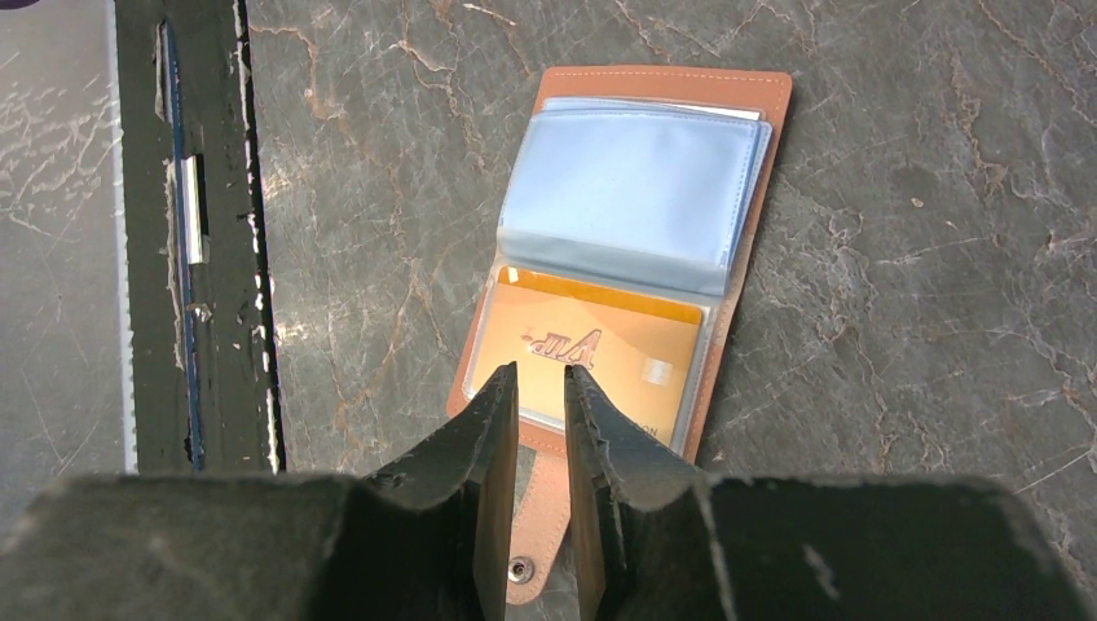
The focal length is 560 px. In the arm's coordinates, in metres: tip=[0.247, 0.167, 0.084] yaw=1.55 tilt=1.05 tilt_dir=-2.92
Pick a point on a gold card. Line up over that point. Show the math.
Gold card: at (562, 320)
Going straight down, the gripper lands at: (617, 375)
Gap right in the image ≈ -0.019 m
Gap up in the image ≈ 0.022 m
Image right, in the arm's axes = (cos(yaw), sin(yaw)) = (cos(1.55), sin(1.55)) = (0.021, 1.000)
Image up, in the arm's axes = (-sin(yaw), cos(yaw)) = (-1.000, 0.021)
Move = gap right * image right + gap up * image up = -0.019 * (0.021, 1.000) + 0.022 * (-1.000, 0.021) = (-0.022, -0.019) m
New position = tip + move = (0.247, 0.167) + (-0.022, -0.019) = (0.225, 0.148) m
Length of the move = sqrt((-0.022)^2 + (-0.019)^2) = 0.029 m
Already lined up (within 0.02 m)? 0.029 >= 0.02, so no
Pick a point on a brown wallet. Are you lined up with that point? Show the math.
Brown wallet: at (672, 84)
Going straight down, the gripper lands at: (617, 375)
Gap right in the image ≈ 0.026 m
Gap up in the image ≈ 0.112 m
Image right, in the arm's axes = (cos(yaw), sin(yaw)) = (cos(1.55), sin(1.55)) = (0.021, 1.000)
Image up, in the arm's axes = (-sin(yaw), cos(yaw)) = (-1.000, 0.021)
Move = gap right * image right + gap up * image up = 0.026 * (0.021, 1.000) + 0.112 * (-1.000, 0.021) = (-0.111, 0.028) m
New position = tip + move = (0.247, 0.167) + (-0.111, 0.028) = (0.136, 0.195) m
Length of the move = sqrt((-0.111)^2 + 0.028^2) = 0.114 m
Lined up (within 0.02 m)? 0.114 >= 0.02, so no
